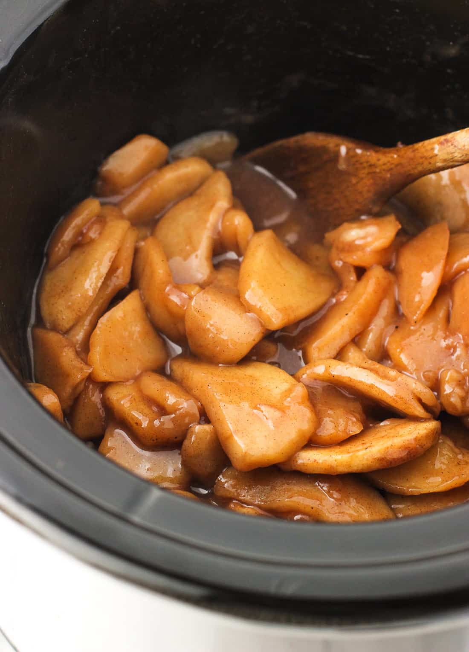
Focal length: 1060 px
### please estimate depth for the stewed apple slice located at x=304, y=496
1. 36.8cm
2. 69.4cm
1.

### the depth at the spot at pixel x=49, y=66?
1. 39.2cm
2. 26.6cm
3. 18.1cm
1.

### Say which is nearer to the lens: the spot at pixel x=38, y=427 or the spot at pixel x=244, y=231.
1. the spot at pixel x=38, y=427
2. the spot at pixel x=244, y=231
1.

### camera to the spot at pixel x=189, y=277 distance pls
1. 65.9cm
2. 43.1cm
2.

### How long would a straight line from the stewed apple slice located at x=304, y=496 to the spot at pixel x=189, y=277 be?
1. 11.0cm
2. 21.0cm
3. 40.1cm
1.

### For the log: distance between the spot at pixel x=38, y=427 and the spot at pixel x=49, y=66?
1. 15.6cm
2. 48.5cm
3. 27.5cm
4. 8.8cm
1.

